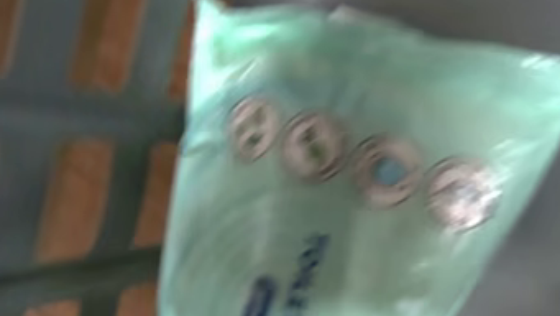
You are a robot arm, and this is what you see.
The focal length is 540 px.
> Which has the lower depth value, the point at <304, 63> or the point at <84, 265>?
the point at <304, 63>
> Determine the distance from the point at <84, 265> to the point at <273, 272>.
0.050 m
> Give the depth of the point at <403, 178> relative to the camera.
0.093 m
